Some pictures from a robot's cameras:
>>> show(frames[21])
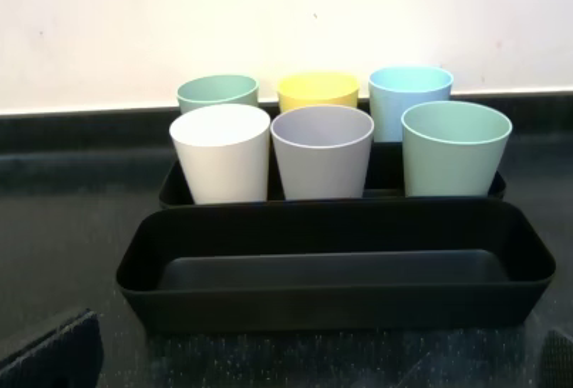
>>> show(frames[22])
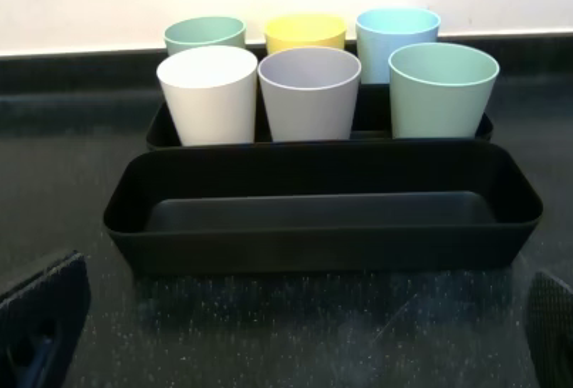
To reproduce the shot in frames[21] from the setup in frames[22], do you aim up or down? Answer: up
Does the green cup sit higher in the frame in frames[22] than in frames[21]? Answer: yes
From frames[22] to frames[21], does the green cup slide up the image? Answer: no
